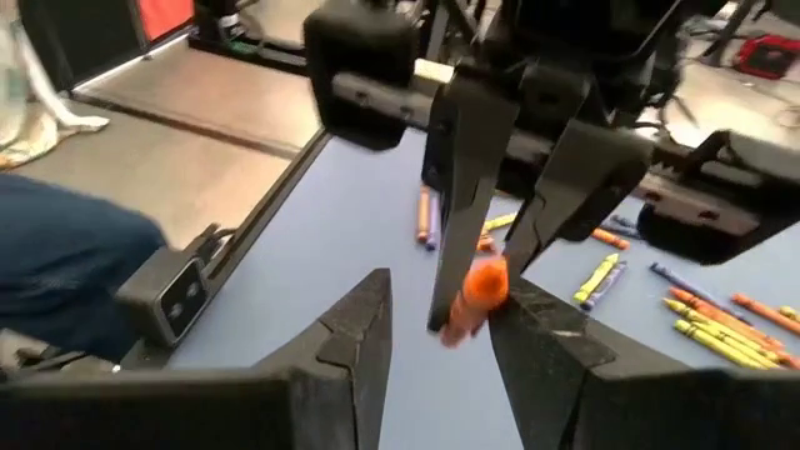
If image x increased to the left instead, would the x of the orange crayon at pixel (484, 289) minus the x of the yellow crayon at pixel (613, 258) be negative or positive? positive
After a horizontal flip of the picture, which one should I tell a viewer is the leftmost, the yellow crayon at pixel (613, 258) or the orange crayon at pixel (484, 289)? the yellow crayon
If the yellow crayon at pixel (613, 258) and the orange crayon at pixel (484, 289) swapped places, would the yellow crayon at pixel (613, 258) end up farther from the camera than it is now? no
